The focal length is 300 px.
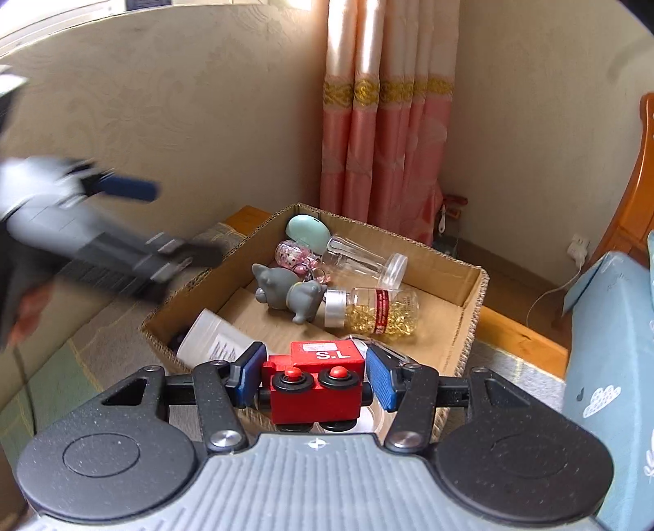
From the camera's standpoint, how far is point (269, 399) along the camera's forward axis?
12.0 cm

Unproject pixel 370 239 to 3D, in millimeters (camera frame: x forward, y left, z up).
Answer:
(354, -64, 49)

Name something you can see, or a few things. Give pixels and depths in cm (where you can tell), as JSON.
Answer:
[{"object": "grey elephant toy", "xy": [288, 290], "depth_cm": 30.5}, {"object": "white labelled bottle", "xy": [214, 343], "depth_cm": 20.9}, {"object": "pink curtain", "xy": [388, 134], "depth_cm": 58.7}, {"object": "red toy train", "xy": [316, 378], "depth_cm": 12.3}, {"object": "clear plastic tube", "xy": [363, 259]}]

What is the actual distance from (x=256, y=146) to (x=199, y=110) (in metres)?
0.147

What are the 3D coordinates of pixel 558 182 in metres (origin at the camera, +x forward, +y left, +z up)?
(0.831, -0.913, 0.369)

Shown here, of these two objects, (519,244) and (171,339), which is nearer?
(171,339)

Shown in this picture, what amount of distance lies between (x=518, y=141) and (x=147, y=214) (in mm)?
1169

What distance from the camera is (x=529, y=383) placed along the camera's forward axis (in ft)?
0.899

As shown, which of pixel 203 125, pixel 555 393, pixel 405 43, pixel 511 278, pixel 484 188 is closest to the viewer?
pixel 555 393

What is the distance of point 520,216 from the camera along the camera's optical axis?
101.6 centimetres

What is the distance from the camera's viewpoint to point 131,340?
1.028 ft

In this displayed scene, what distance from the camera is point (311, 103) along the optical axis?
0.567 meters

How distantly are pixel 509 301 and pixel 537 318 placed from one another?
5.98 inches

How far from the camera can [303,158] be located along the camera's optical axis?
0.639 m

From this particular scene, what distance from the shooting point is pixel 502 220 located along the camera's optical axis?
107.9 centimetres

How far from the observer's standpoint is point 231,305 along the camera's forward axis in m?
0.334

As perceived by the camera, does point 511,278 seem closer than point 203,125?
No

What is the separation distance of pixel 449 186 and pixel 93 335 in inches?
49.86
